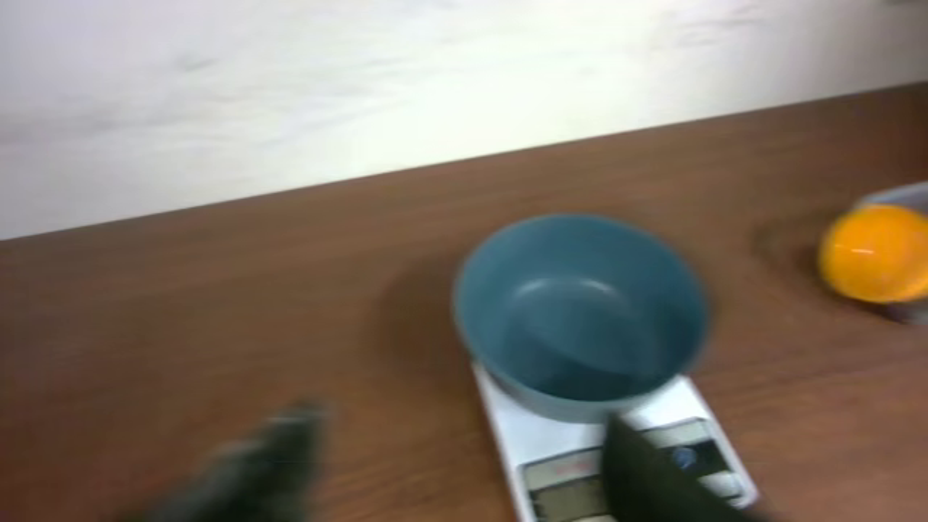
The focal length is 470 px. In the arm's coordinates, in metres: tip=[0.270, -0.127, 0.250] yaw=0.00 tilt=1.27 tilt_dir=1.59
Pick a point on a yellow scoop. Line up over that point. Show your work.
Yellow scoop: pixel (875, 244)
Going straight down, the gripper lands: below the picture
Offset right in the picture ≈ 0.271 m
Offset up in the picture ≈ 0.194 m
Picture right, in the arm's axes = (cos(yaw), sin(yaw)) = (cos(0.00), sin(0.00)) = (1.000, 0.000)
Picture up, in the arm's axes = (-sin(yaw), cos(yaw)) = (0.000, 1.000)
Move = offset right × picture right + offset up × picture up = 0.271 × (1.000, 0.000) + 0.194 × (0.000, 1.000) = (0.271, 0.194) m
Target = tip + move = (0.270, -0.127) + (0.271, 0.194) = (0.541, 0.067) m
Length of the move = √(0.271² + 0.194²) = 0.333 m
Lined up before the move (within 0.02 m)? 0.333 ≥ 0.02, so no
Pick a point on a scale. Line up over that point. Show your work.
Scale: pixel (548, 448)
Going straight down, the gripper lands: below the picture
Offset right in the picture ≈ 0.046 m
Offset up in the picture ≈ 0.105 m
Picture right, in the arm's axes = (cos(yaw), sin(yaw)) = (cos(0.00), sin(0.00)) = (1.000, 0.000)
Picture up, in the arm's axes = (-sin(yaw), cos(yaw)) = (0.000, 1.000)
Move = offset right × picture right + offset up × picture up = 0.046 × (1.000, 0.000) + 0.105 × (0.000, 1.000) = (0.046, 0.105) m
Target = tip + move = (0.270, -0.127) + (0.046, 0.105) = (0.316, -0.022) m
Length of the move = √(0.046² + 0.105²) = 0.115 m
Lined up before the move (within 0.02 m)? 0.115 ≥ 0.02, so no
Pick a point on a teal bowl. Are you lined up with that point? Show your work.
Teal bowl: pixel (582, 305)
Going straight down, the gripper lands: below the picture
Offset right in the picture ≈ 0.087 m
Offset up in the picture ≈ 0.220 m
Picture right, in the arm's axes = (cos(yaw), sin(yaw)) = (cos(0.00), sin(0.00)) = (1.000, 0.000)
Picture up, in the arm's axes = (-sin(yaw), cos(yaw)) = (0.000, 1.000)
Move = offset right × picture right + offset up × picture up = 0.087 × (1.000, 0.000) + 0.220 × (0.000, 1.000) = (0.087, 0.220) m
Target = tip + move = (0.270, -0.127) + (0.087, 0.220) = (0.357, 0.093) m
Length of the move = √(0.087² + 0.220²) = 0.237 m
Lined up (within 0.02 m)? 0.237 ≥ 0.02, so no
